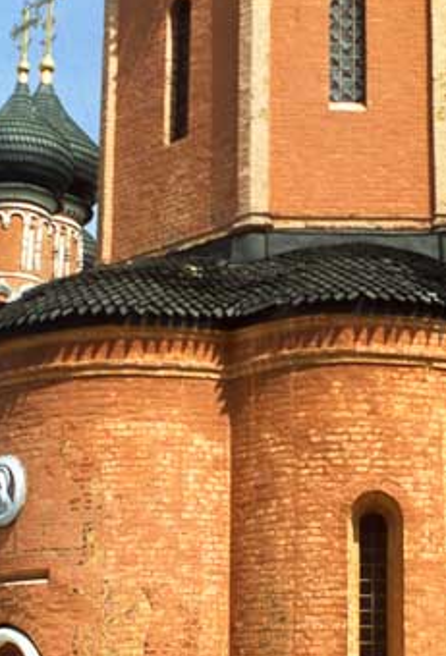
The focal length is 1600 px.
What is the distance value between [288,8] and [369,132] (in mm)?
1468

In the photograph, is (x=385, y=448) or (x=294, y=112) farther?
(x=294, y=112)

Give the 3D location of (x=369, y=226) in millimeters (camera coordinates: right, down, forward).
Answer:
(1394, -963, 15108)

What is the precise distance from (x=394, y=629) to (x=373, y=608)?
0.26 meters

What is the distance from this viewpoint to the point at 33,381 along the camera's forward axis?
1396 cm

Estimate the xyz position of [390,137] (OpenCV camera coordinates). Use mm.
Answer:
(1621, -1835, 15322)

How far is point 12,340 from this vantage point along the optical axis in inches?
557

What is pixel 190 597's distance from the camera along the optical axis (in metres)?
13.2

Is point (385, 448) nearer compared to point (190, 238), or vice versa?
point (385, 448)

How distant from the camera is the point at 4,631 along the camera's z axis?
1360 centimetres

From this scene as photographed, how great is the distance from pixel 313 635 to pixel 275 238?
4034 millimetres

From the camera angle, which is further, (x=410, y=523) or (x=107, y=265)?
(x=107, y=265)

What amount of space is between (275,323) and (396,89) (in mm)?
3288

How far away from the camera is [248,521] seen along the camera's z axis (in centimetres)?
1330

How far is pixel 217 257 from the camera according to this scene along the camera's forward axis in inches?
602

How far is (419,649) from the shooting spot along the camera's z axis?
12681 mm

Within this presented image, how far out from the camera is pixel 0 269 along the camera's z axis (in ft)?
116

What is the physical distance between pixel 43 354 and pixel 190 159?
313 cm

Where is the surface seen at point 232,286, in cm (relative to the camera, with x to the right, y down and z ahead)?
(9, -37, 1405)

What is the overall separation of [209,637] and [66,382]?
8.14 ft

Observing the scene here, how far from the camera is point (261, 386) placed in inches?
531
